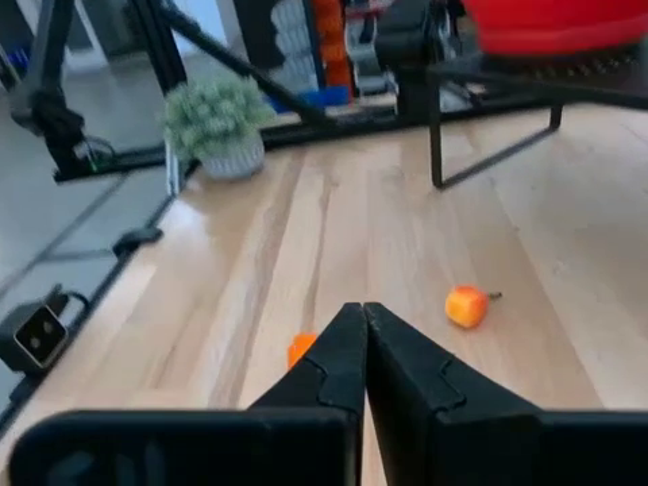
Q: Check whether the width of the small orange fruit @ (467, 303) is under 6 cm.
A: Yes
